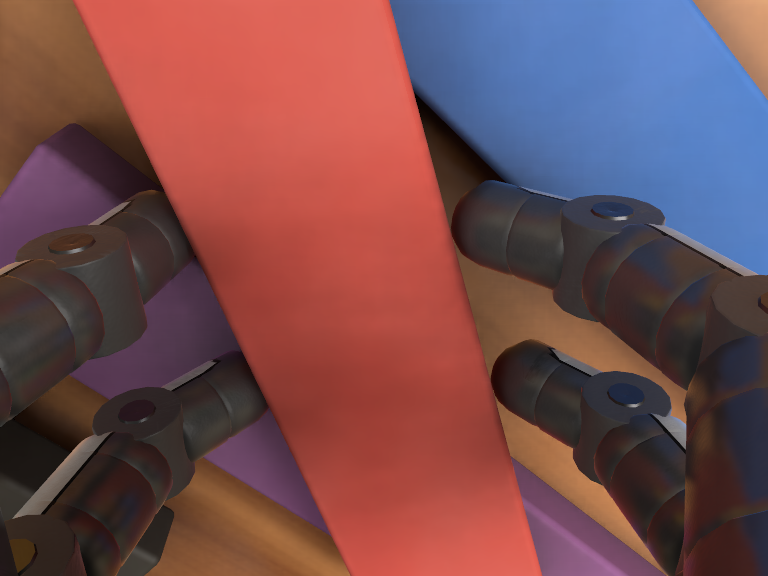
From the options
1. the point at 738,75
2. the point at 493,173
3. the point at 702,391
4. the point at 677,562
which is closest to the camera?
the point at 702,391

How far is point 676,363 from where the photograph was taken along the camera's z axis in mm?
86

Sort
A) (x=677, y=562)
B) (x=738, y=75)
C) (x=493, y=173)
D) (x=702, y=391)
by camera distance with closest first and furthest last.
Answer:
(x=702, y=391) < (x=677, y=562) < (x=738, y=75) < (x=493, y=173)

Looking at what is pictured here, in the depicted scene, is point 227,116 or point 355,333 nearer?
point 227,116

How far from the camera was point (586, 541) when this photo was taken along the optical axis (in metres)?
0.186

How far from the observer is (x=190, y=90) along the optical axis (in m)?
0.103

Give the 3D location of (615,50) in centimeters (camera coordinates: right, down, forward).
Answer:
(4.2, -4.3, 11.9)

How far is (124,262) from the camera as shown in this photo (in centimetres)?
10.2

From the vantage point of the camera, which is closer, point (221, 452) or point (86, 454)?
point (86, 454)

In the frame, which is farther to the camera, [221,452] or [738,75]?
[221,452]

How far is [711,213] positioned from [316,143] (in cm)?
8.3

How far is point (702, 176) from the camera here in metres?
0.131

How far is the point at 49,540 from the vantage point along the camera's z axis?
97mm

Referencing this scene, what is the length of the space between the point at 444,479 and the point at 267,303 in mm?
57

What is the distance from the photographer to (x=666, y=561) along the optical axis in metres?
0.102

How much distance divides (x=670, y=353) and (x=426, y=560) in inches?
3.72

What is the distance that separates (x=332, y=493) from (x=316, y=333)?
0.138ft

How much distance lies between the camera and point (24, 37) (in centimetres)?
13.3

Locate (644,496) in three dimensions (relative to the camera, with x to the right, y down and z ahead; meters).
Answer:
(0.042, 0.034, 0.107)

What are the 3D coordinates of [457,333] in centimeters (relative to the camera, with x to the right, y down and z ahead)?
(1.4, 0.9, 12.6)

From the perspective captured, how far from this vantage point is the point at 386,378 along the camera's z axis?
5.15 inches

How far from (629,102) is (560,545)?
121mm

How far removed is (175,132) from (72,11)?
47 mm
